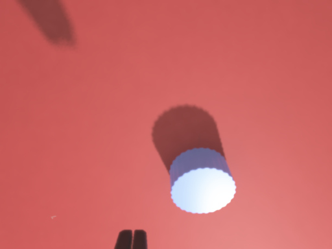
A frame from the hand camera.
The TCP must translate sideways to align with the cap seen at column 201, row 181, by 36 mm to the right.
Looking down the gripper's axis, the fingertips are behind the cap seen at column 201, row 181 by 28 mm.
